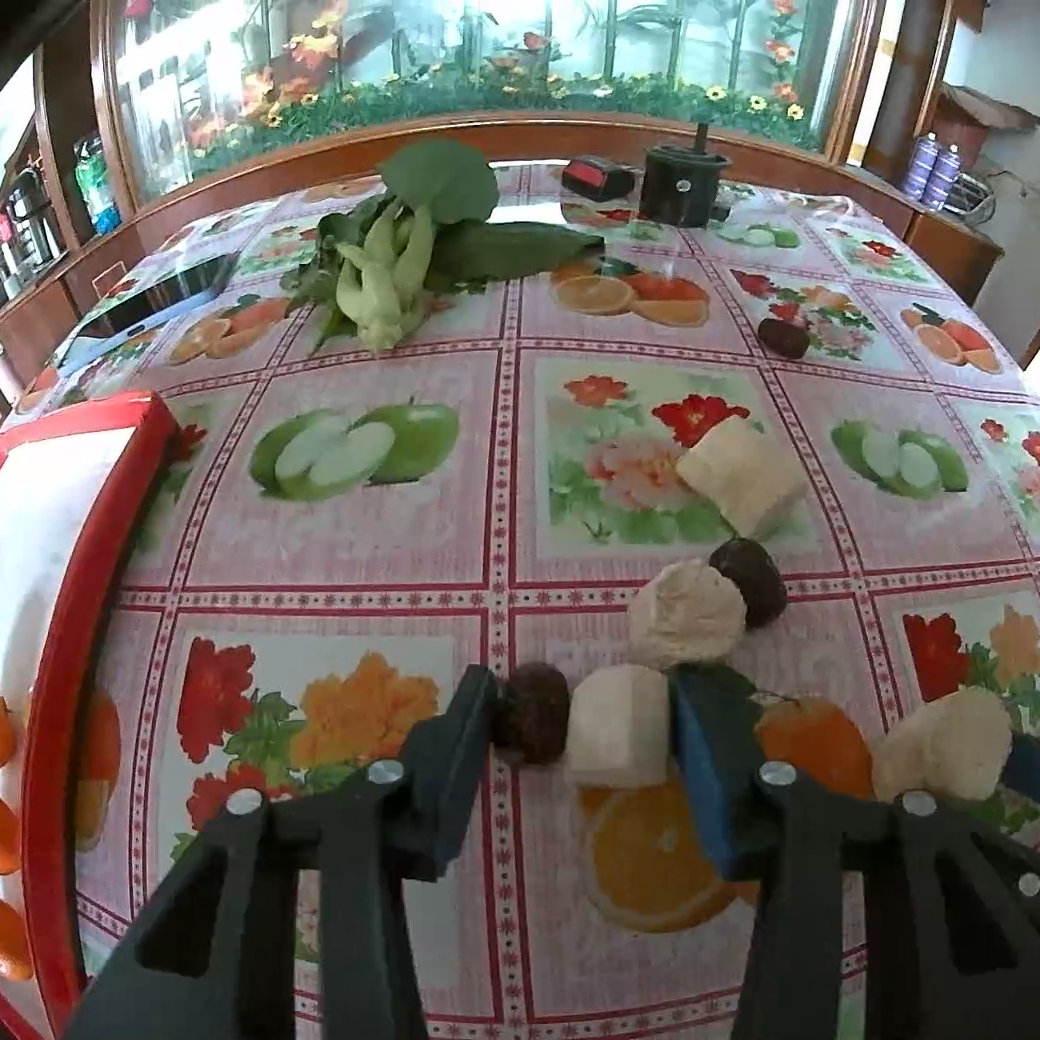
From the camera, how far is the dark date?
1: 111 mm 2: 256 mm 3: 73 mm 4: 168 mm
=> 1
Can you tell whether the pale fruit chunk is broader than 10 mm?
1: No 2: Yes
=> 2
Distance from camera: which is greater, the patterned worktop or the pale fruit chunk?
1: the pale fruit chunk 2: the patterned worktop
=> 2
